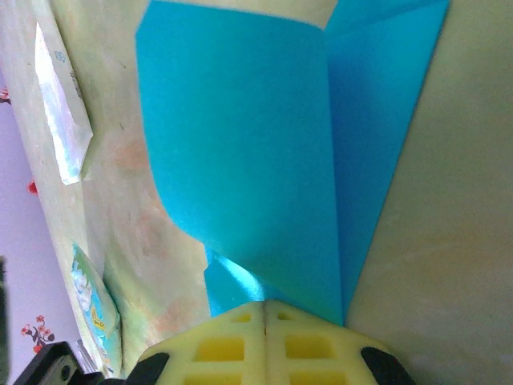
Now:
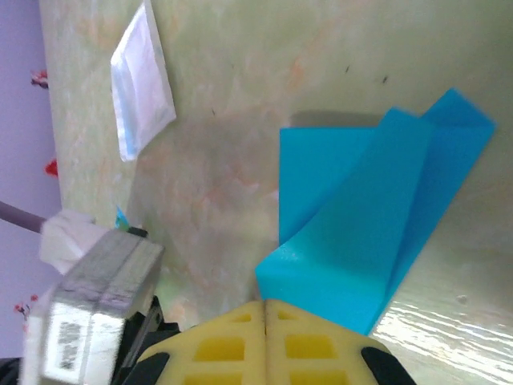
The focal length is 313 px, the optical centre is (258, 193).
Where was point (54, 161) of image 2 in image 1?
[33, 180]
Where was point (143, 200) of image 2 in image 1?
[94, 225]
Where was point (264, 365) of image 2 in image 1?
on the gripper
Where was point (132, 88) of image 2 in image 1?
[56, 102]
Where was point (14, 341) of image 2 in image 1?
[25, 363]
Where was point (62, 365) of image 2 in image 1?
out of view
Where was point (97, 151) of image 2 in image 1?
[54, 170]
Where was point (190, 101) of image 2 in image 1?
[102, 113]
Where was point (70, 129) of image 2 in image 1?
[33, 147]
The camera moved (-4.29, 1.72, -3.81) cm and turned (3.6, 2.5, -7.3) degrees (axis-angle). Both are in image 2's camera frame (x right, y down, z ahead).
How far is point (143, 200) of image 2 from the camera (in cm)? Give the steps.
Match in image 1: (94, 225)
Lens distortion: small
Without the rotation = (94, 225) rotated by (-3.6, -2.5, 7.3) degrees = (71, 223)
Parallax in x = 71 - 143 = -72 px
Pixels from centre = 71 - 258 = -187 px
Depth = (focal length * move right - pixels from centre * move ahead) / parallax = (313 * (-4.29) - (-187) * (-3.81)) / (-72) = (-1342.77 - 712.47) / (-72) = -2055.24 / (-72) = 28.5 cm
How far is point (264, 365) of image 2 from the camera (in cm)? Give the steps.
Match in image 1: it moves with the camera, so can't triangulate
Estimated depth: about 6.0 cm
